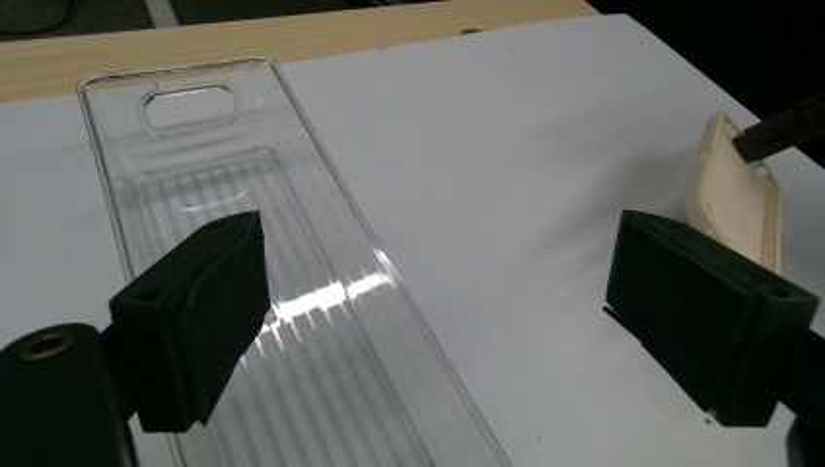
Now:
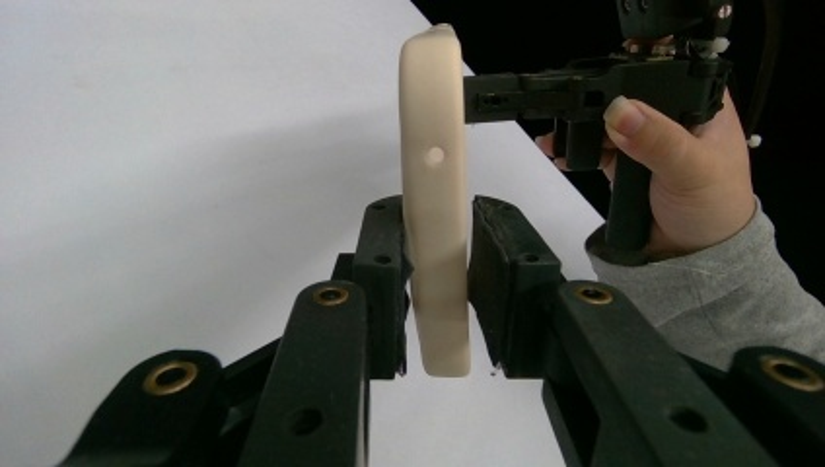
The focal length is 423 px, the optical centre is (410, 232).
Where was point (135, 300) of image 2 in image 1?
[506, 308]
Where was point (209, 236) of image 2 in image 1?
[537, 263]
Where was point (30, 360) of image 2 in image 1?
[466, 342]
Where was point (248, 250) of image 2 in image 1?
[563, 273]
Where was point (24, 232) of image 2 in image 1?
[443, 262]
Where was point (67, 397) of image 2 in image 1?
[488, 367]
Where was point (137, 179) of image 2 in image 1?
[487, 224]
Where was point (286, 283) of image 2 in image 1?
[594, 299]
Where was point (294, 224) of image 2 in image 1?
[590, 252]
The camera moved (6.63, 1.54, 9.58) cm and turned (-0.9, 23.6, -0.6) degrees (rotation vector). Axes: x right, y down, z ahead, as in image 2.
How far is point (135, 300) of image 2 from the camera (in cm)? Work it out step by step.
Same point in image 1: (506, 308)
Lens distortion: small
Without the rotation = (506, 308) rotated by (0.9, -23.6, 0.6) degrees = (328, 301)
Shift in x = 328 − 135 = 193 px
Pixels from centre = 328 − 410 = -82 px
Depth = (focal length × move right − pixels from centre × move ahead) / shift = (423 × 6.63 − (-82) × 9.58) / 193 = (2804.49 − (-785.56)) / 193 = 3590.05 / 193 = 18.6 cm
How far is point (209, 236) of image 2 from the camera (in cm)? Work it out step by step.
Same point in image 1: (537, 263)
Lens distortion: small
Without the rotation = (537, 263) rotated by (0.9, -23.6, 0.6) degrees = (359, 256)
Shift in x = 359 − 209 = 150 px
Pixels from centre = 359 − 410 = -51 px
Depth = (focal length × move right − pixels from centre × move ahead) / shift = (423 × 6.63 − (-51) × 9.58) / 150 = (2804.49 − (-488.58)) / 150 = 3293.07 / 150 = 22.0 cm
